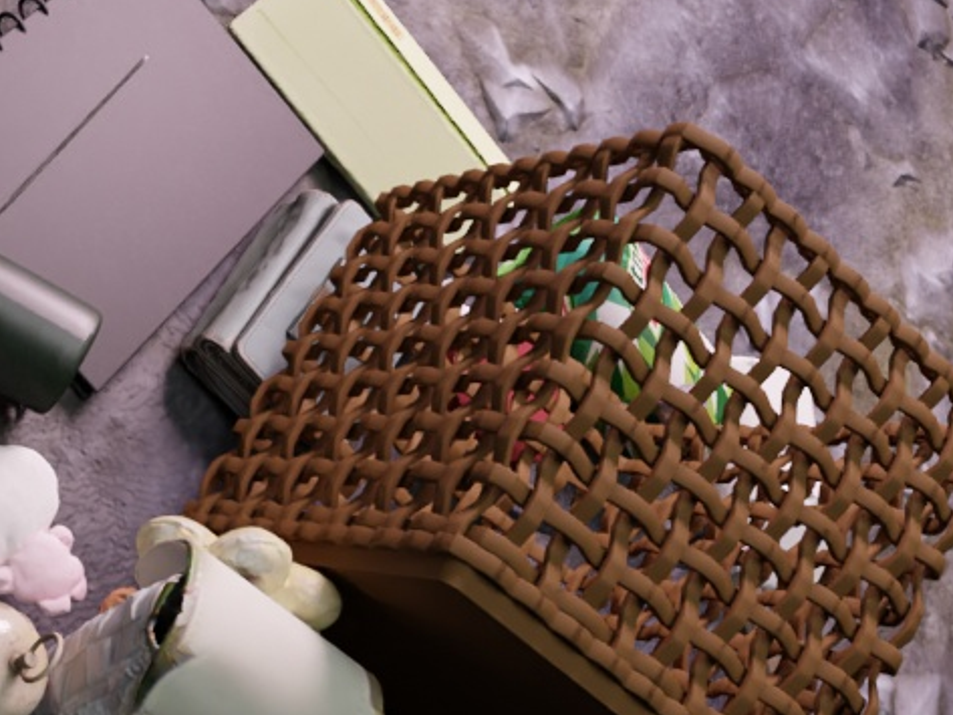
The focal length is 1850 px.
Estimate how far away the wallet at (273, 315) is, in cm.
97.0
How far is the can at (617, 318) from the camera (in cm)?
108.9
